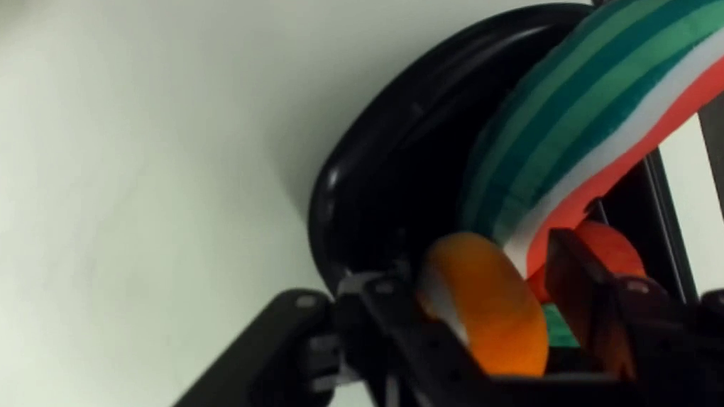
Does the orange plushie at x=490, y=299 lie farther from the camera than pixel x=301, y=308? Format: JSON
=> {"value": true}
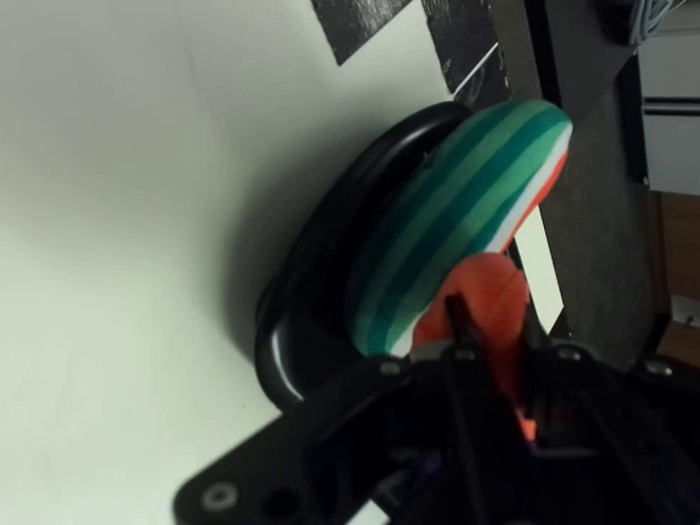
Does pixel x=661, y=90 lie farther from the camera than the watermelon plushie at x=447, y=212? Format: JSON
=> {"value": true}
